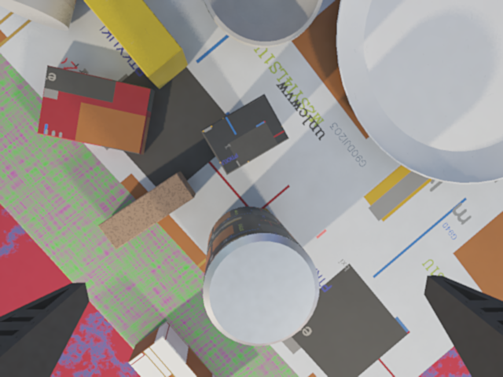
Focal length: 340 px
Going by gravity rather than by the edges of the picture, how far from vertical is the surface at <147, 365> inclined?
90°
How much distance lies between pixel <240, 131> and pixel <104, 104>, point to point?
14.1cm
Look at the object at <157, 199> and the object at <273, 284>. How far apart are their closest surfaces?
3.0cm
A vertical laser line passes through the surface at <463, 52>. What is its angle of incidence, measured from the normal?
0°
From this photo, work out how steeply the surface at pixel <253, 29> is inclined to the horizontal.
30°
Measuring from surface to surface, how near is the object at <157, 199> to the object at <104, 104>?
3.0cm
